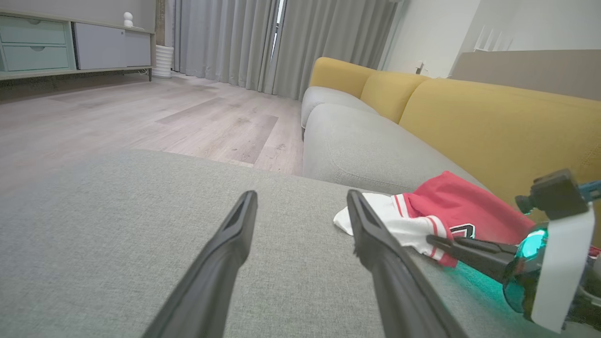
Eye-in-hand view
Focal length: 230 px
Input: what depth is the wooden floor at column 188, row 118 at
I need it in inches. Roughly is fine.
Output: I'd estimate 66 in.
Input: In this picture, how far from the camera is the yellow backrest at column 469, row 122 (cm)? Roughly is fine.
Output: Close to 94 cm.
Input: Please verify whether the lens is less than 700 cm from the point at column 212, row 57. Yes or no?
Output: Yes.
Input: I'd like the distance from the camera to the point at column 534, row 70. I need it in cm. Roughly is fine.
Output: It's about 102 cm away.
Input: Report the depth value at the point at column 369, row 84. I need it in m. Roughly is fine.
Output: Somewhere near 2.39 m.
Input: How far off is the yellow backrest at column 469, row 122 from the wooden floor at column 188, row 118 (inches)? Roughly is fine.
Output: ~67 in
